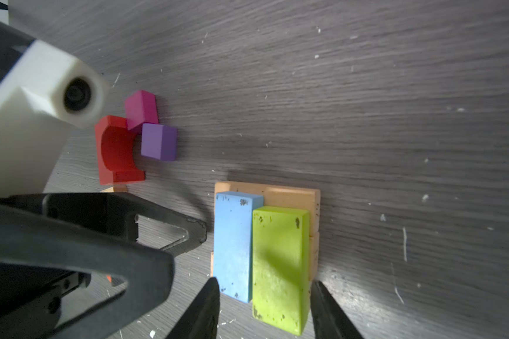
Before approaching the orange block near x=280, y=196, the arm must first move 0.4 in right and 0.9 in up.
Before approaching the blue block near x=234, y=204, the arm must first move 0.7 in left and 0.7 in up.
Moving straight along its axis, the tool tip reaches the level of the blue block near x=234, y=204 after 1.6 in.
